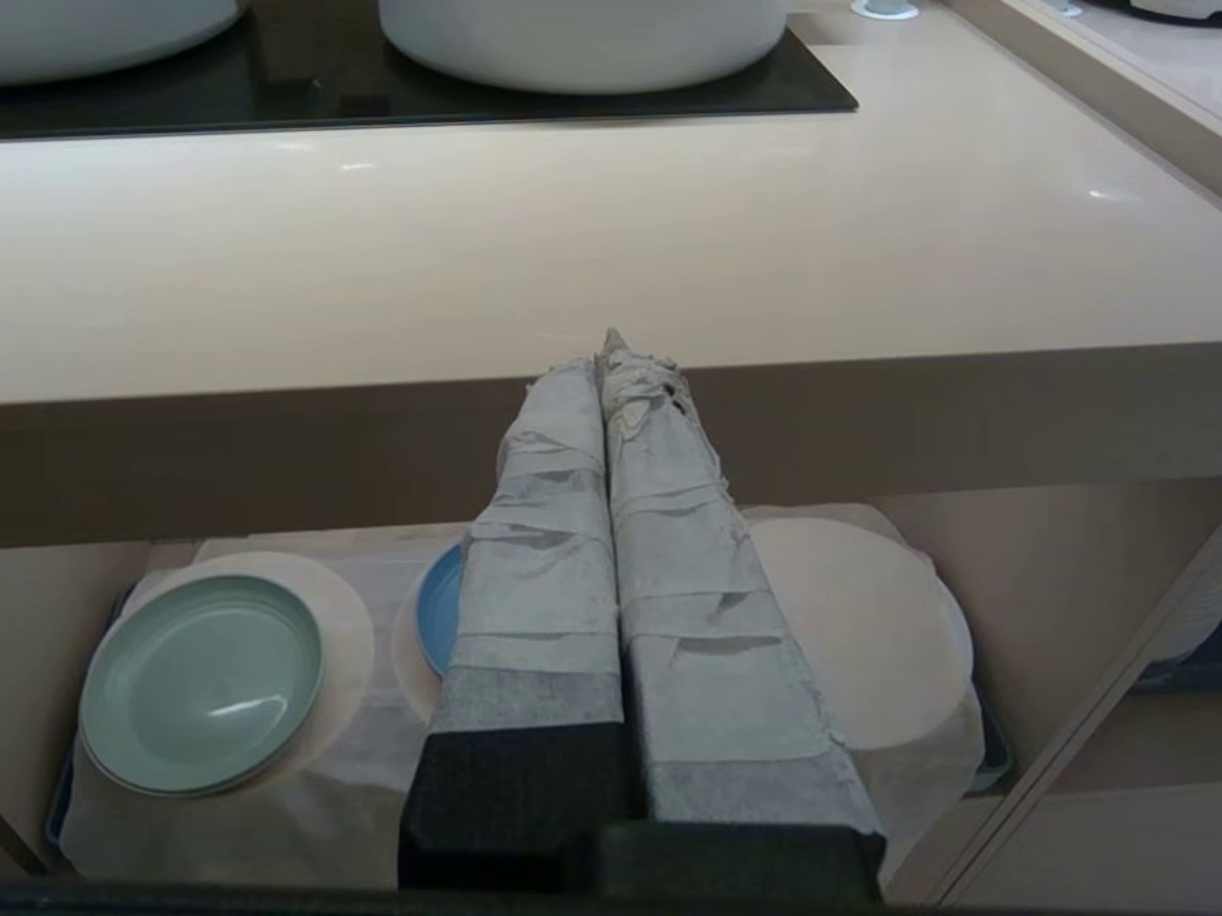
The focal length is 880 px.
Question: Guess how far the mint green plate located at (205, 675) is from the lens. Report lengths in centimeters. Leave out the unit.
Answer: 72.5

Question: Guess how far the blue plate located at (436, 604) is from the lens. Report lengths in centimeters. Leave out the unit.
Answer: 75.6

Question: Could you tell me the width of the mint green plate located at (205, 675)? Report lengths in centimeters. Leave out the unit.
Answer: 18.7

